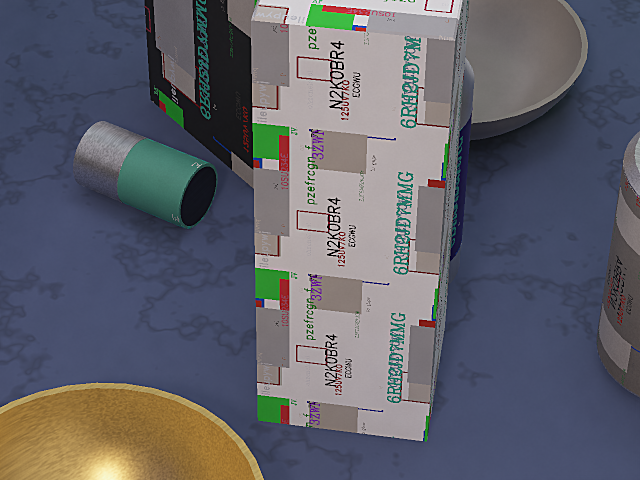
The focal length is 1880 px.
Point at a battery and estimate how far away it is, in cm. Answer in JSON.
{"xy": [145, 174], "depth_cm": 87.4}
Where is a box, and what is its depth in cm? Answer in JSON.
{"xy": [354, 207], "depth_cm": 70.9}
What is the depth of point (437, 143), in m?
0.68
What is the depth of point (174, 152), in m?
0.88
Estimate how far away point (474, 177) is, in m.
0.92
